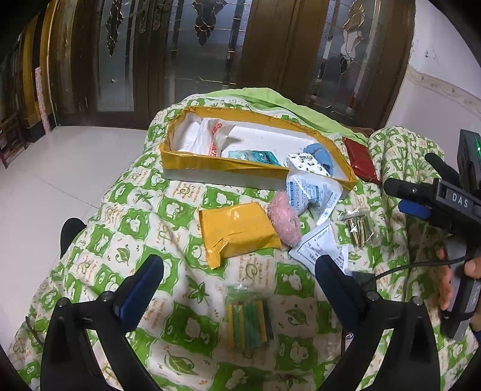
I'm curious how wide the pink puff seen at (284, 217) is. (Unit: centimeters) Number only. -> 3
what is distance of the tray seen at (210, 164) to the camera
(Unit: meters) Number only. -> 0.22
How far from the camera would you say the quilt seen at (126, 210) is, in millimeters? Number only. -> 197
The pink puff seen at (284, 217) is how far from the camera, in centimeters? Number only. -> 18
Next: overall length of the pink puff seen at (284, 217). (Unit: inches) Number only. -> 2
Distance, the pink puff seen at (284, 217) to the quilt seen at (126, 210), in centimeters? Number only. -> 19
